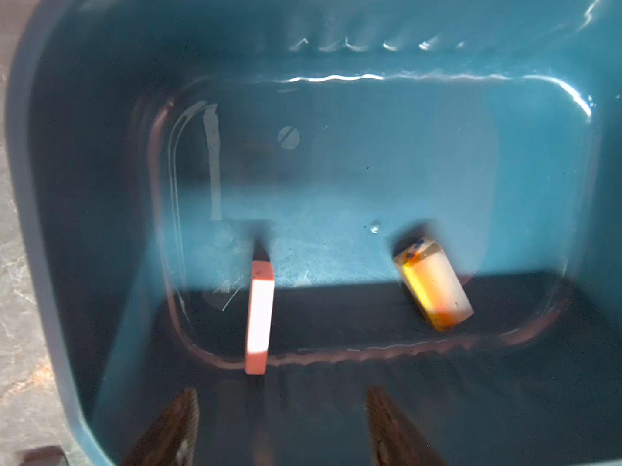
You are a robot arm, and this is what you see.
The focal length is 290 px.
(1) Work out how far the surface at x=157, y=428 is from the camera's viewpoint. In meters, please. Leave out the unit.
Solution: 0.072
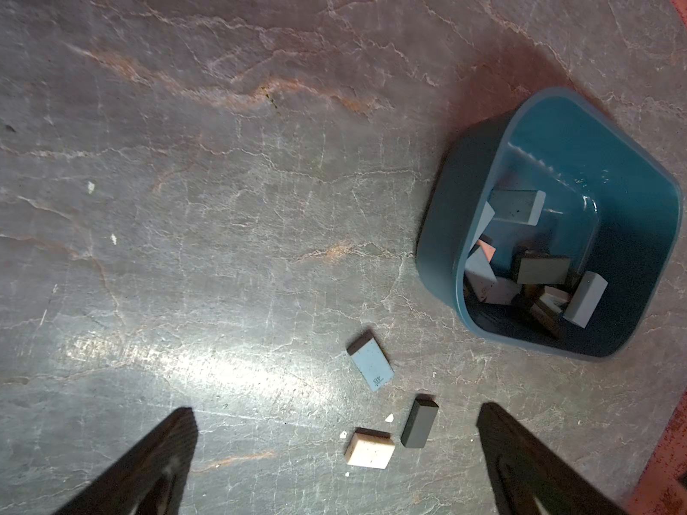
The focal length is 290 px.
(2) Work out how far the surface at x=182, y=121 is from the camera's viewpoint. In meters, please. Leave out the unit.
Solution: 0.170
